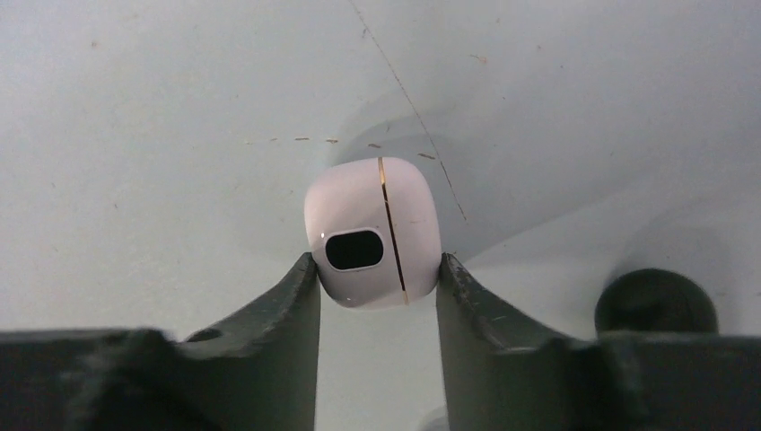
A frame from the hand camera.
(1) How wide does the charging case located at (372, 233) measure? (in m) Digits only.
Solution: 0.04
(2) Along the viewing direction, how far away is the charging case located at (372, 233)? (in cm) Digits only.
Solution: 12
